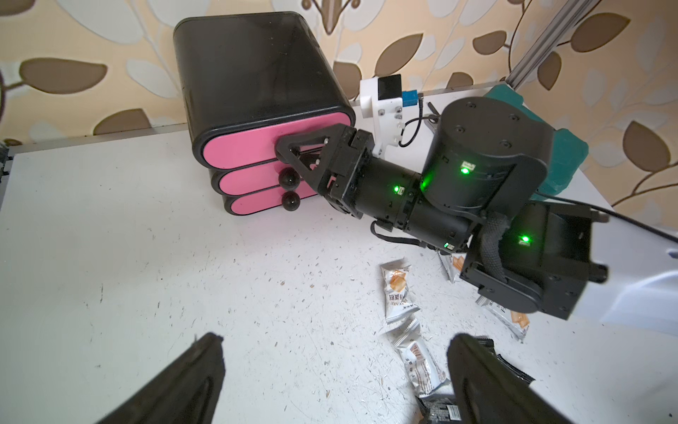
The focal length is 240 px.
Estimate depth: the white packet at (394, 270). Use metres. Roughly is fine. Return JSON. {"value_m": 0.38}
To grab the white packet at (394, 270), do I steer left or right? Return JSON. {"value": "right"}
